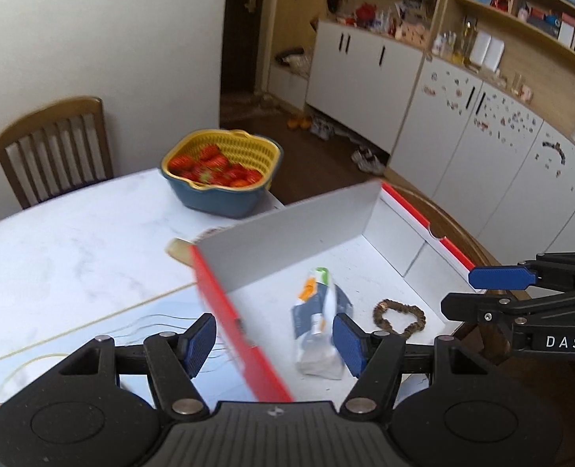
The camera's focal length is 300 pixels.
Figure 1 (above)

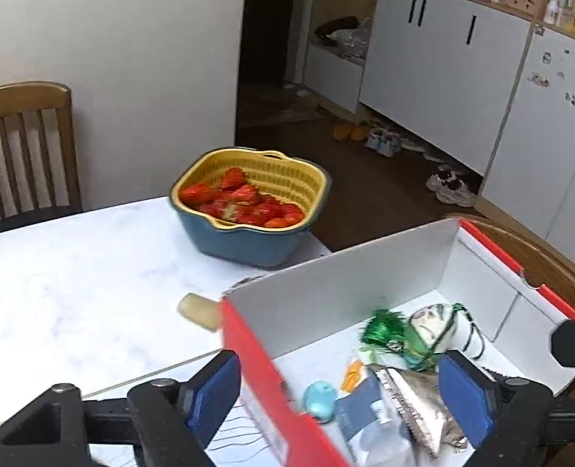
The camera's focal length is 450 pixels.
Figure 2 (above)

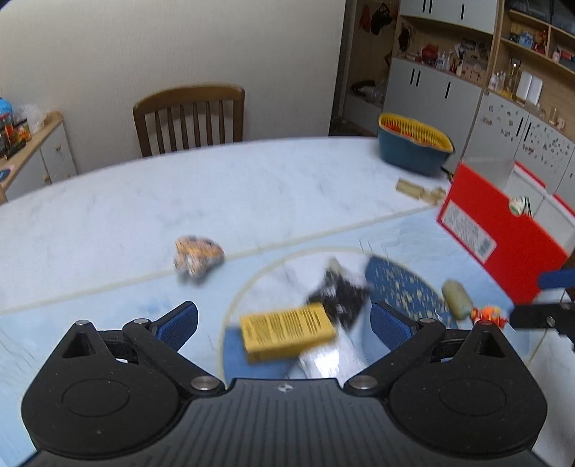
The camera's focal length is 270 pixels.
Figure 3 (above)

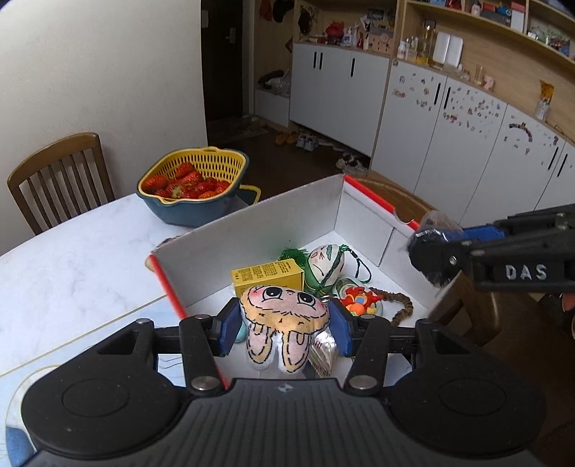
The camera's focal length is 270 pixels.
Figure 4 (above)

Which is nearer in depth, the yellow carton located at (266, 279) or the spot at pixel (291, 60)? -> The yellow carton located at (266, 279).
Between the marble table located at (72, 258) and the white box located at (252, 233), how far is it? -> Approximately 33.5 cm.
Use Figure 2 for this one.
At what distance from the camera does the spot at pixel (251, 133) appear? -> Approximately 259.6 cm.
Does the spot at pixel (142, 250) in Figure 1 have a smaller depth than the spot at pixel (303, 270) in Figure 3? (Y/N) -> N.
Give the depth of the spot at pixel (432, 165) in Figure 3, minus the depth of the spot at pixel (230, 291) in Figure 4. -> 11.8 cm.
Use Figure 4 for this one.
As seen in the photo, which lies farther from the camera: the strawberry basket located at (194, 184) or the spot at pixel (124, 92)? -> The spot at pixel (124, 92).
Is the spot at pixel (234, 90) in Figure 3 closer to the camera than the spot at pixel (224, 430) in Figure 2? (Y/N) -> N.
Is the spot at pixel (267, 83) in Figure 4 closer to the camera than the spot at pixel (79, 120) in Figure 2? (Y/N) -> N.
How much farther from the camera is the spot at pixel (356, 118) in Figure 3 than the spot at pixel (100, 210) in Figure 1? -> 233.8 cm.
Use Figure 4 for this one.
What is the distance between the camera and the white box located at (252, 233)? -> Approximately 32.3 cm.
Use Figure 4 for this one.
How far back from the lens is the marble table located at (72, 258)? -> Approximately 36.0 cm.
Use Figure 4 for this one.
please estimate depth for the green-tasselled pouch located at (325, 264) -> Approximately 31.3 cm.
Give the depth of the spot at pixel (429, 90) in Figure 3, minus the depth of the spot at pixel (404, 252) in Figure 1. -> 136.7 cm.
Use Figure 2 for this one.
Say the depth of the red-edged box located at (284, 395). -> Approximately 28.8 cm.
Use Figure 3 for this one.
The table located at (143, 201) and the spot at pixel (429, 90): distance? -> Approximately 234.1 cm.
